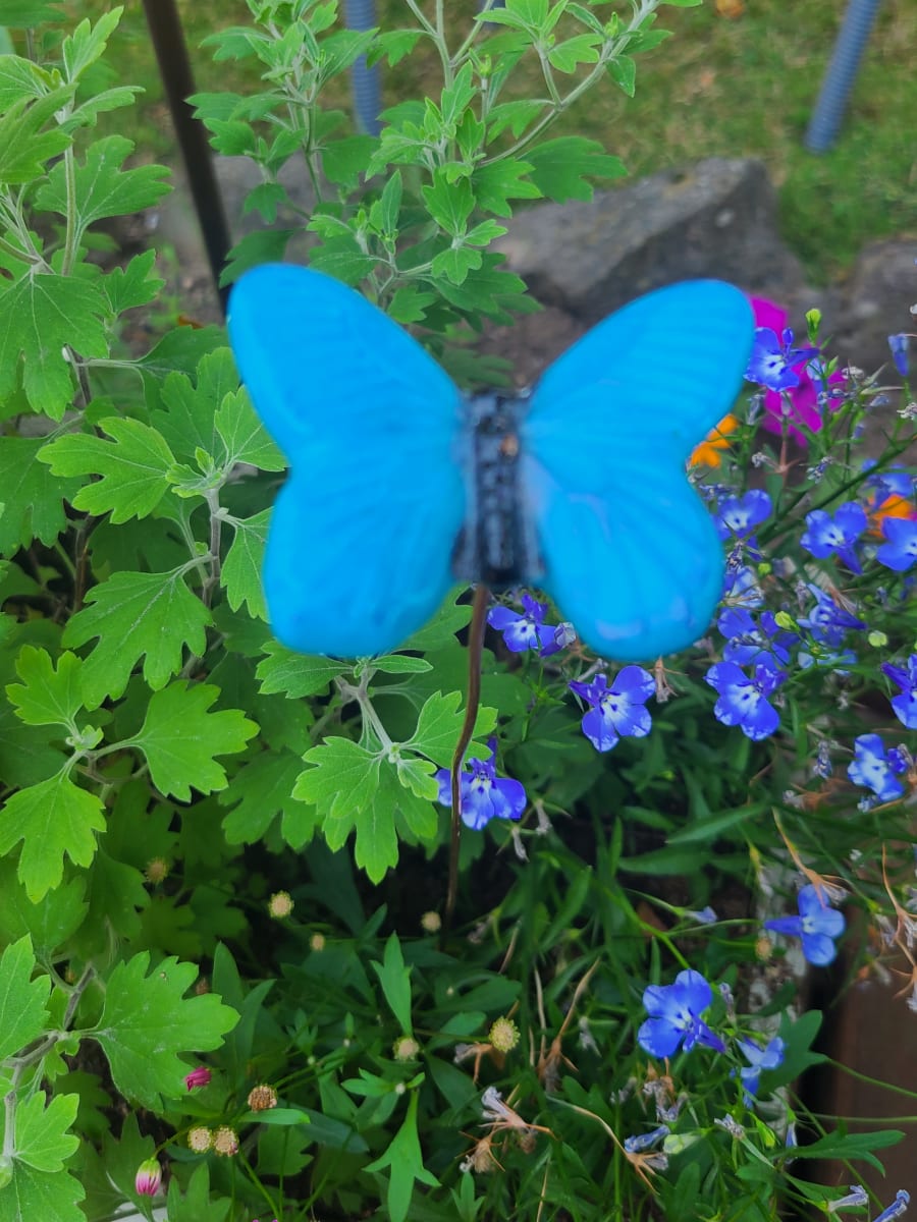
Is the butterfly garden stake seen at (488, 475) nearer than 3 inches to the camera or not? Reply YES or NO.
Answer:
NO
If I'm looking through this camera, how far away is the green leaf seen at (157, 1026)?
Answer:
29 centimetres
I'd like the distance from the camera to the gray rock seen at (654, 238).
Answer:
59 centimetres
